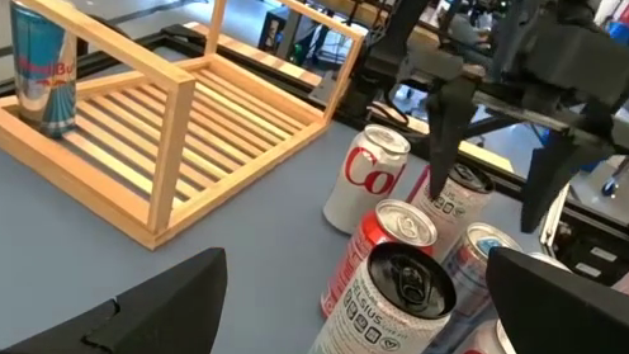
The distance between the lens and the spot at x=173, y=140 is 30.3 cm.
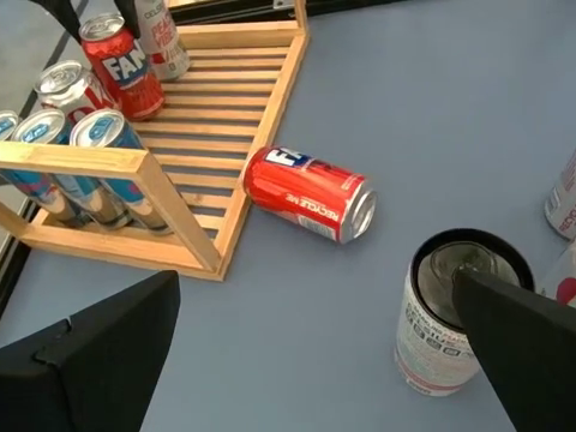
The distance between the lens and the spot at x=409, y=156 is 43.3 cm.
